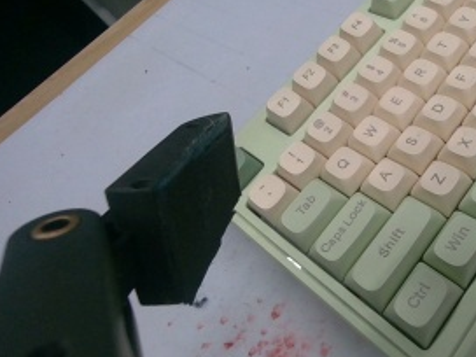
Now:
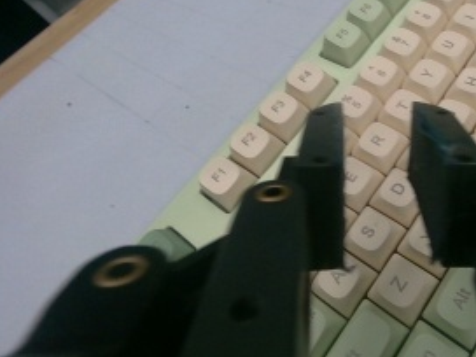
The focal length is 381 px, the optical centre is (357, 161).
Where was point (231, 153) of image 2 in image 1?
[294, 85]
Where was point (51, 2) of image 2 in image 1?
[112, 8]
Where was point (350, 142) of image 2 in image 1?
[396, 74]
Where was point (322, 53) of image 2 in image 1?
[371, 9]
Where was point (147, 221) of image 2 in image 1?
hidden
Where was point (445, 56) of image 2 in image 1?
out of view
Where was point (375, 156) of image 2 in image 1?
[418, 85]
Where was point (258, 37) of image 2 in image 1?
[310, 9]
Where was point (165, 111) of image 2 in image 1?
[229, 72]
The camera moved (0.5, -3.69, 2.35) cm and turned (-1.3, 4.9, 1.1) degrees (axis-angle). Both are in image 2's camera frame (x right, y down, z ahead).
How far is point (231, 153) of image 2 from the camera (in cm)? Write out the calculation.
Same point in image 1: (294, 85)
Lens distortion: small
Without the rotation = (294, 85) rotated by (1.3, -4.9, -1.1) degrees = (258, 76)
Shift in y = 76 − 153 = -77 px
Pixels from centre = 76 − 161 = -85 px
Depth = (focal length × move down − pixels from centre × move ahead) / shift = (381 × (-3.69) − (-85) × 2.35) / (-77) = (-1405.89 − (-199.75)) / (-77) = -1206.14 / (-77) = 15.7 cm
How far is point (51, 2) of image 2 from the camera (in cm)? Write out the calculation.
Same point in image 1: (112, 8)
Lens distortion: small
Without the rotation = (112, 8) rotated by (1.3, -4.9, -1.1) degrees = (57, -7)
Shift in y = -7 − 2 = -9 px, too small to triangulate
Depth by eye ≈ 127.6 cm
